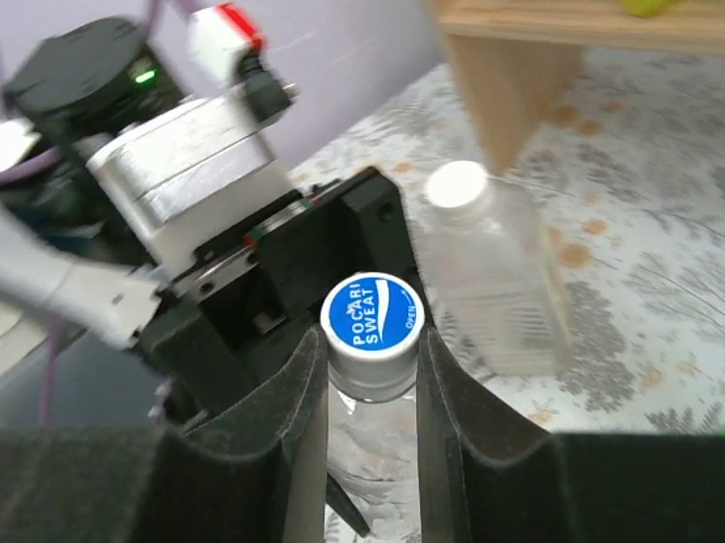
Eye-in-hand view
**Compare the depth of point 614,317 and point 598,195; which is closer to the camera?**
Point 614,317

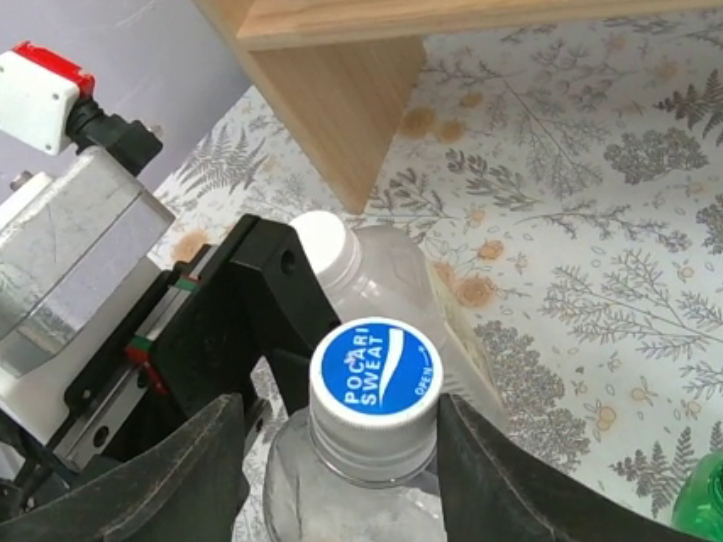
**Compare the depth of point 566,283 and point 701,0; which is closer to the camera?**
Point 701,0

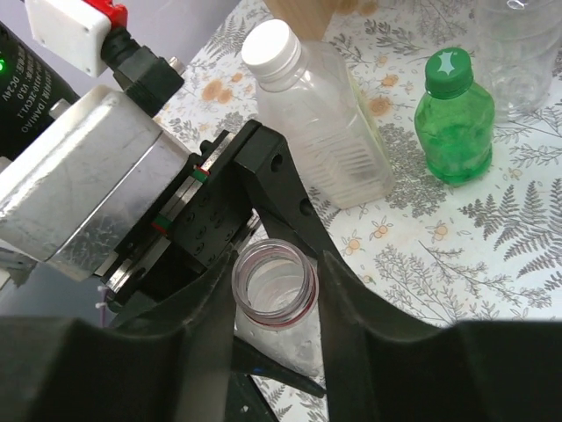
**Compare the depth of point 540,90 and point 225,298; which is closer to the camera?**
Point 225,298

